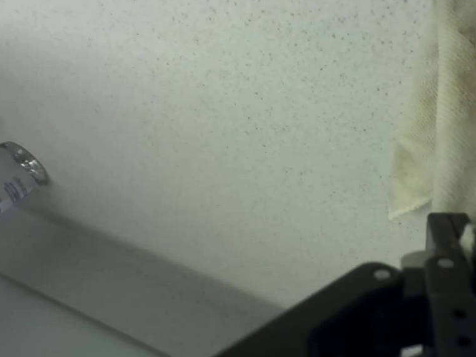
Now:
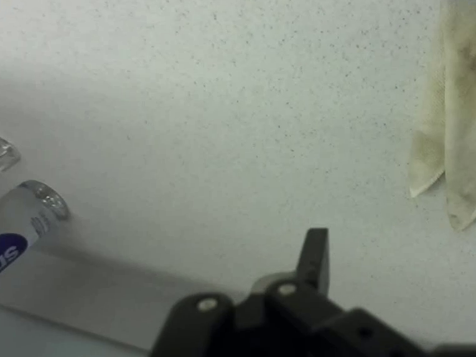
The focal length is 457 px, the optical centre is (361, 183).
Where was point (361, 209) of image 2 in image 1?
[338, 218]
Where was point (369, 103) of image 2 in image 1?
[347, 104]
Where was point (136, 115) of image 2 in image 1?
[101, 88]
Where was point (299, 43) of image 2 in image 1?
[267, 26]
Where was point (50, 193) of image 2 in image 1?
[28, 157]
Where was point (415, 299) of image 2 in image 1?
hidden
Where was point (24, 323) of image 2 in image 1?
[2, 286]
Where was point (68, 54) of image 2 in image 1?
[27, 13]
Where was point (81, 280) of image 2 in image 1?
[63, 247]
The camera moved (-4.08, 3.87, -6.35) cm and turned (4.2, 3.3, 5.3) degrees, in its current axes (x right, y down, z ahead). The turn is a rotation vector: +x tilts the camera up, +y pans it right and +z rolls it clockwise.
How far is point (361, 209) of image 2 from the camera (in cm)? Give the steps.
In image 1: (338, 218)
Lens distortion: small
With the camera's turn undone = (338, 218) rotated by (-4.2, -3.3, -5.3) degrees = (316, 255)
Parallax in y = 255 − 209 = 46 px
Pixels from centre = 255 − 183 = 72 px
Depth = (focal length × move down − pixels from centre × move ahead) / parallax = (457 × 3.87 − 72 × (-6.35)) / 46 = (1768.59 − (-457.2)) / 46 = 2225.79 / 46 = 48.4 cm
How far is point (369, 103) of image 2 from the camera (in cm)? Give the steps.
In image 1: (347, 104)
Lens distortion: small
With the camera's turn undone = (347, 104) rotated by (-4.2, -3.3, -5.3) degrees = (315, 141)
Parallax in x = 315 − 369 = -54 px
Pixels from centre = 315 − 361 = -46 px
Depth = (focal length × move right − pixels from centre × move ahead) / parallax = (457 × (-4.08) − (-46) × (-6.35)) / (-54) = (-1864.56 − 292.1) / (-54) = -2156.66 / (-54) = 39.9 cm
